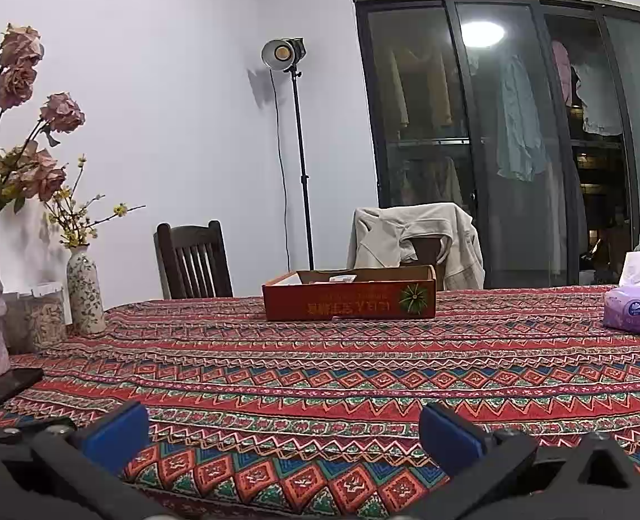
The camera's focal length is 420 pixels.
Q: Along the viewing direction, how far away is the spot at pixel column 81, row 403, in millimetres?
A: Approximately 414 millimetres
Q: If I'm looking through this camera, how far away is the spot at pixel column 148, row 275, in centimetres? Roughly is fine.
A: Approximately 119 centimetres
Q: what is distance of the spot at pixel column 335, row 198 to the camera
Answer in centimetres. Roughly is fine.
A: Approximately 226 centimetres
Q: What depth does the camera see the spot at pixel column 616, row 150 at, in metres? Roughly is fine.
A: Approximately 2.81 metres
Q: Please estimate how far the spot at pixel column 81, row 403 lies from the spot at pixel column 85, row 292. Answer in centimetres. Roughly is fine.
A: Approximately 42 centimetres
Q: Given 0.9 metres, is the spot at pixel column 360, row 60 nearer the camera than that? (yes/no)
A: No
